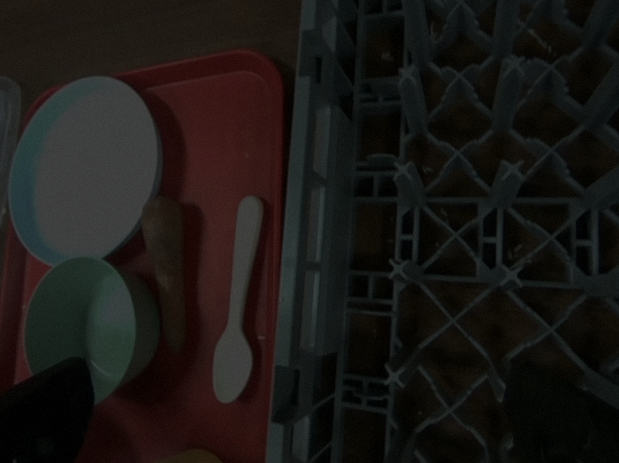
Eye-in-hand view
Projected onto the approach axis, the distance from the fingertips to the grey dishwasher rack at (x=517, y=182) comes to 14 centimeters.
